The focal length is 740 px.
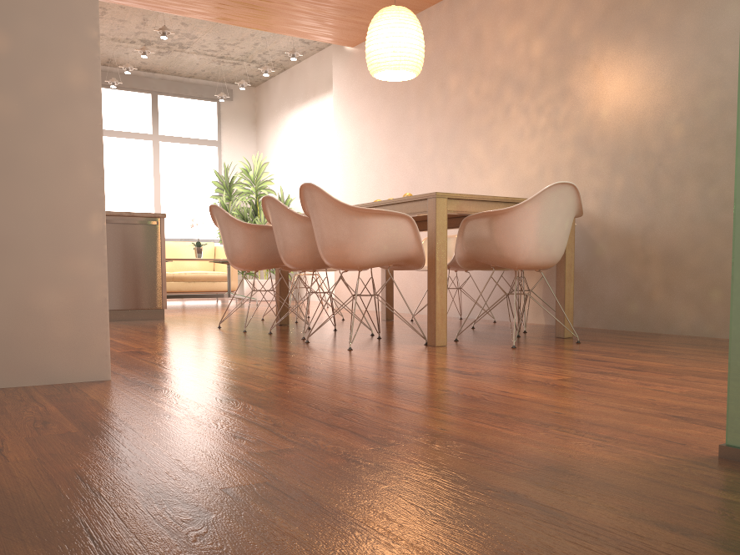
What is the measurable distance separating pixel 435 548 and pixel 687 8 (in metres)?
4.48

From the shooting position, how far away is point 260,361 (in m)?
3.25

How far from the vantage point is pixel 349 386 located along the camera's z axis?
8.24 feet

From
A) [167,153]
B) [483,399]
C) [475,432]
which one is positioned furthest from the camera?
[167,153]

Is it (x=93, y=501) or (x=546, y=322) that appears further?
(x=546, y=322)

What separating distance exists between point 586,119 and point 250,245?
2.51 meters

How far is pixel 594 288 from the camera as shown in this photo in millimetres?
5169

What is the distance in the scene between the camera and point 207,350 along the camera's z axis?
3.76 m

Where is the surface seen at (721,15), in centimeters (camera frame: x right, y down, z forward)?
(205, -152, 438)

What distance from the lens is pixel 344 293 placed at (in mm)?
8259

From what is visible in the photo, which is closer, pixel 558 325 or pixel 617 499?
pixel 617 499

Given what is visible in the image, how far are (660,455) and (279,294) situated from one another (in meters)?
4.26

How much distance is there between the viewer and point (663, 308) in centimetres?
468

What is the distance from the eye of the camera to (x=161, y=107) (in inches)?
450

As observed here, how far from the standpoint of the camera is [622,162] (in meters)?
4.97

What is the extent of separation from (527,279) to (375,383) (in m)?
3.41

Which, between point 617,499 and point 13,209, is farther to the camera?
point 13,209

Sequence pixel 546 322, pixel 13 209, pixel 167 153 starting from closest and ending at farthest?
pixel 13 209, pixel 546 322, pixel 167 153

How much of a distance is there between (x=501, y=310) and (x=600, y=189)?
1.34 meters

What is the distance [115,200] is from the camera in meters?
11.1

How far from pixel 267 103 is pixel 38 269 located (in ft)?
31.6

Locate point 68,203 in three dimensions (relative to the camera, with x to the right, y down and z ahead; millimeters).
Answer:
(-1058, -258, 2636)

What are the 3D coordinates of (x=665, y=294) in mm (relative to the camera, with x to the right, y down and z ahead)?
(1883, 107, 4664)
